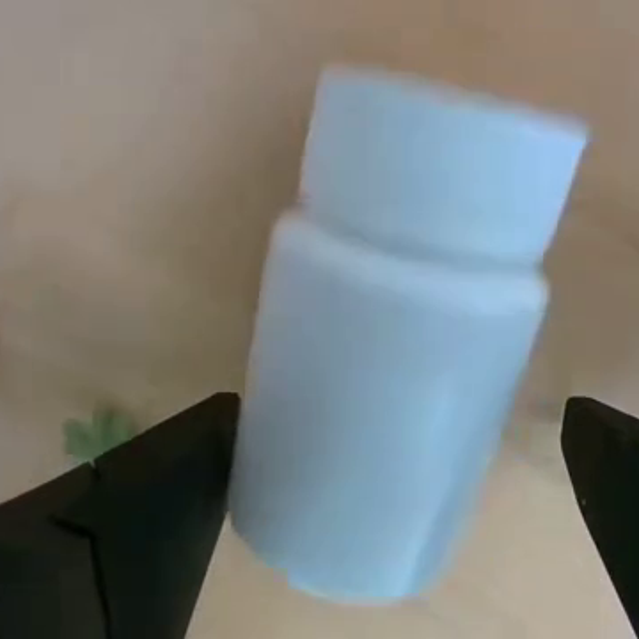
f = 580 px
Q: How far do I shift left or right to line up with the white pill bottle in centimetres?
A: 0.3 to the left
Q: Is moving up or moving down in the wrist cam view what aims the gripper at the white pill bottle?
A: up
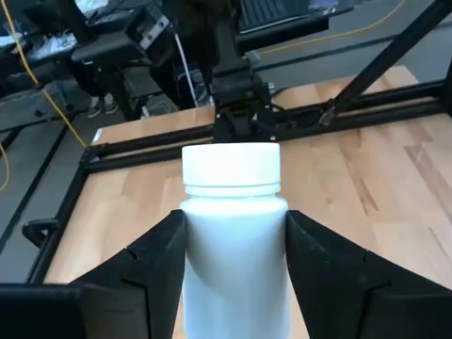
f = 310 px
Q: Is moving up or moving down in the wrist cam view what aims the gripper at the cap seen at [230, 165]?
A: up
